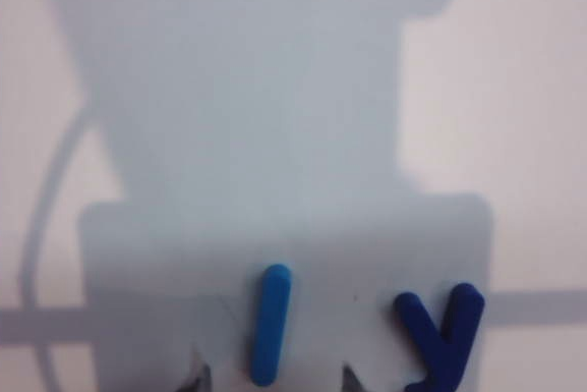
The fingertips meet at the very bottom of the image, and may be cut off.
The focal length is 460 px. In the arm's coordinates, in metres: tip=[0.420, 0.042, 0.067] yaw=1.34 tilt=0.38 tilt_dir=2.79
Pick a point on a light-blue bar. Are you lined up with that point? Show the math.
Light-blue bar: pixel (269, 325)
Where the gripper would land: (279, 320)
Offset right in the picture: about -0.003 m
Offset up in the picture: about -0.002 m
Picture right, in the arm's axes = (cos(yaw), sin(yaw)) = (cos(1.34), sin(1.34)) = (0.229, 0.973)
Picture up, in the arm's axes = (-sin(yaw), cos(yaw)) = (-0.973, 0.229)
Move = offset right * picture right + offset up * picture up = -0.003 * (0.229, 0.973) + (-0.002) * (-0.973, 0.229) = (0.001, -0.003) m
New position = tip + move = (0.420, 0.042) + (0.001, -0.003) = (0.421, 0.039) m
Length of the move = sqrt(0.001^2 + (-0.003)^2) = 0.003 m
Lined up (within 0.02 m)? 0.003 < 0.02, so yes
